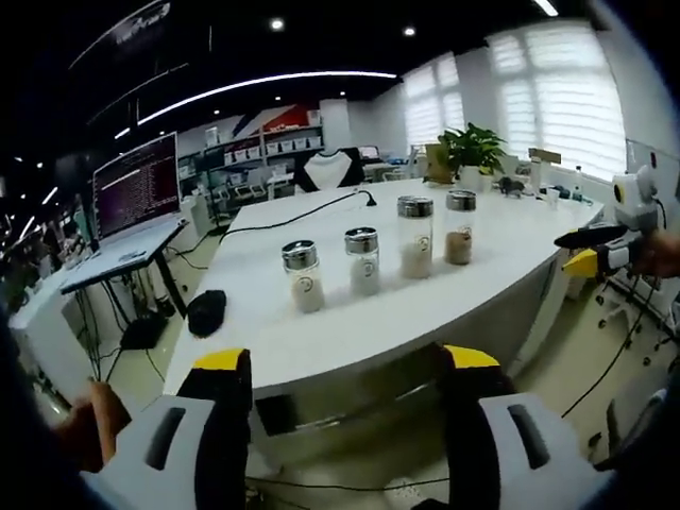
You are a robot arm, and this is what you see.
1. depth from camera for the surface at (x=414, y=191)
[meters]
1.024 meters
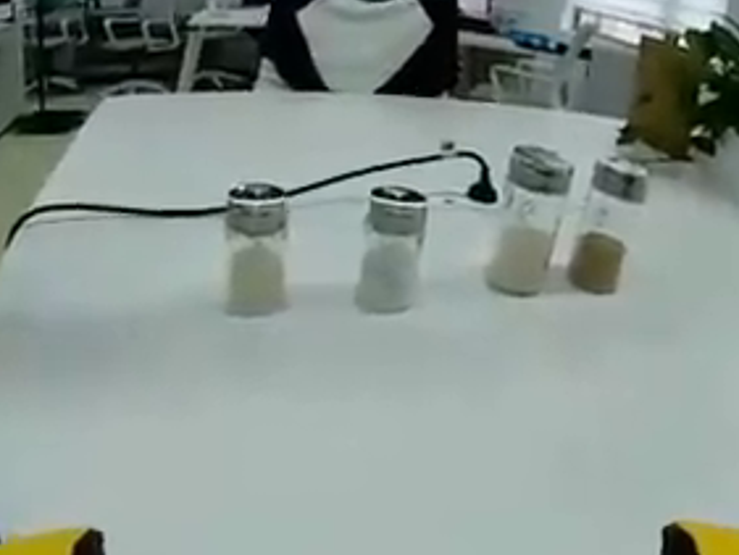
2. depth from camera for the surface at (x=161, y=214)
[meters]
0.545 meters
